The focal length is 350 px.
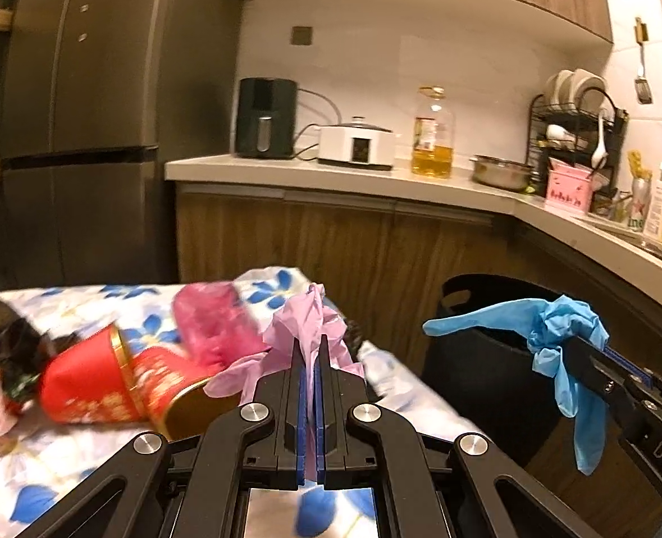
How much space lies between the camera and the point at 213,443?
0.218ft

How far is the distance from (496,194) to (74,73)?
48.61 inches

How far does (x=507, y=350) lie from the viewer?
279 millimetres

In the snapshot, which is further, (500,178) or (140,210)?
(500,178)

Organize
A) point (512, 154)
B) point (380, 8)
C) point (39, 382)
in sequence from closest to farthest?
point (39, 382), point (380, 8), point (512, 154)

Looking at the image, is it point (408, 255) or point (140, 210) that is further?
point (408, 255)

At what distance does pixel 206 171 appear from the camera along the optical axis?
853 millimetres

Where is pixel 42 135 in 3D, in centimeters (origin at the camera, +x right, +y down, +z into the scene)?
(-86.7, -40.4, 69.7)

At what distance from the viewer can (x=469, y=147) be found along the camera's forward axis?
132.7 cm

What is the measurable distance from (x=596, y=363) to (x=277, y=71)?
146.9cm

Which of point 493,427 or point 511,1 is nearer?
point 493,427

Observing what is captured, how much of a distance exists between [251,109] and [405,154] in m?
0.646

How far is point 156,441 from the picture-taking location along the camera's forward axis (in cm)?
6.5

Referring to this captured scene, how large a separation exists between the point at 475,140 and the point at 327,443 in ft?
4.966

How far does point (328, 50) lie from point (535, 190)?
1.039 metres

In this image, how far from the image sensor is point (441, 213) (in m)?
0.884

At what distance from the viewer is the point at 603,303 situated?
476mm

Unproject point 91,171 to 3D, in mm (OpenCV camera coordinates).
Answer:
(-649, -265, 739)

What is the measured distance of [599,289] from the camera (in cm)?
49.2

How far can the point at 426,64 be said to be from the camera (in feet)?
3.981

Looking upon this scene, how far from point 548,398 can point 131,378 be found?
374mm

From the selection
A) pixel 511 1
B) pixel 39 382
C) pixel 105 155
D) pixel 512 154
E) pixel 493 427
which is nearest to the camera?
pixel 39 382

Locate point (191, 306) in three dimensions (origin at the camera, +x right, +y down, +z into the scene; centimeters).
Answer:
(-12.9, 3.5, 29.9)
